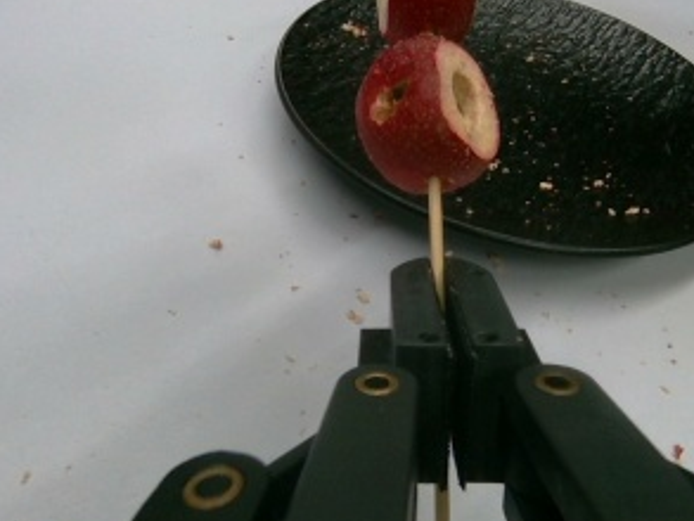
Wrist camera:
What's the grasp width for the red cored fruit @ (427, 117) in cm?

2.5 centimetres

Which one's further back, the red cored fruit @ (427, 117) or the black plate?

the black plate

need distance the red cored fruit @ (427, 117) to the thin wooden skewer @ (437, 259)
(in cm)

2.7 centimetres

